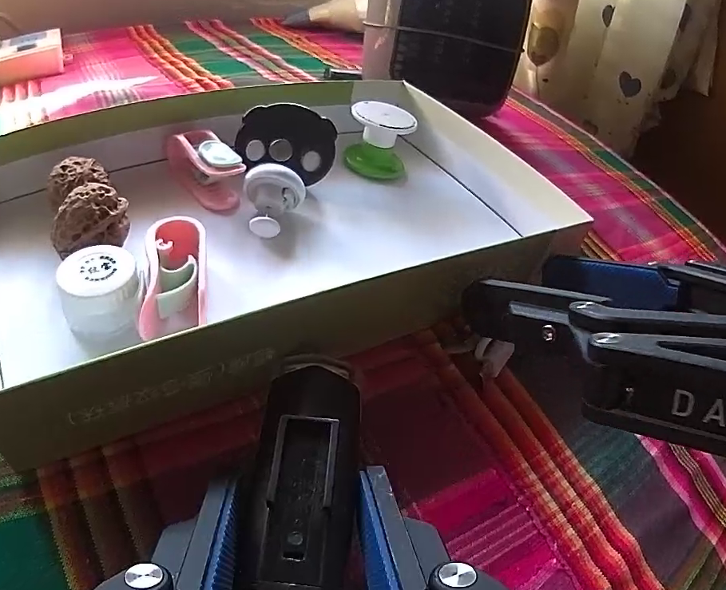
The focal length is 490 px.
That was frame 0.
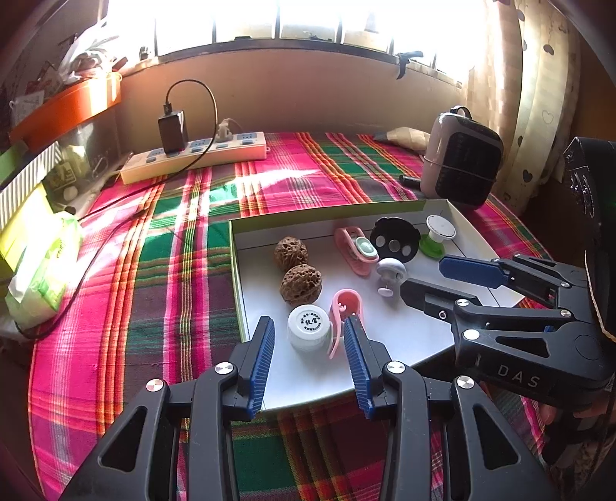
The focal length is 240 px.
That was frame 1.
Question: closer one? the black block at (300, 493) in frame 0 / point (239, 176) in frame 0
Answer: black block at (300, 493) in frame 0

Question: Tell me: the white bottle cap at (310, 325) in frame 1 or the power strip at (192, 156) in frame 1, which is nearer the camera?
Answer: white bottle cap

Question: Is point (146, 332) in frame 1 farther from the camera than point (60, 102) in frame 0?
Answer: no

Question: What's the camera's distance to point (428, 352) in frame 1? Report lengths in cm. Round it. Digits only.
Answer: 15

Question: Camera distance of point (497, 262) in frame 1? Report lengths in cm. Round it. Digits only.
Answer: 13

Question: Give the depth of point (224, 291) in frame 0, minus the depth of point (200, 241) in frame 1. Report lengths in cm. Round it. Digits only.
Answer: -4

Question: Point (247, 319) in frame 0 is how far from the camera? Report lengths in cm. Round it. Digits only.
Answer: 12

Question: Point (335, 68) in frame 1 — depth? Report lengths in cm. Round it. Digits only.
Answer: 40

